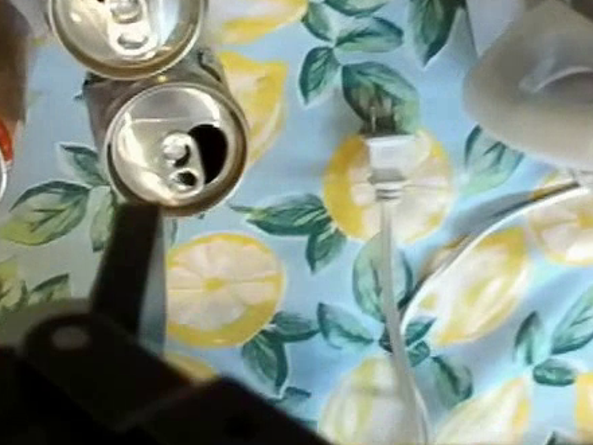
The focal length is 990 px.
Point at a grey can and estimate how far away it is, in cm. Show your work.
Pixel: (168, 124)
Endpoints: (101, 155), (243, 118)
Apparent span = sqrt((243 - 101)^2 + (155 - 118)^2) = 147 px
Physical span ≈ 5.4 cm
Distance = focal length * physical span / apparent span = 990 * 5.4 / 147 = 36.4 cm
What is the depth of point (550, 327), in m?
0.61
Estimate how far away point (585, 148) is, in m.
0.37
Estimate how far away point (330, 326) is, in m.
0.58
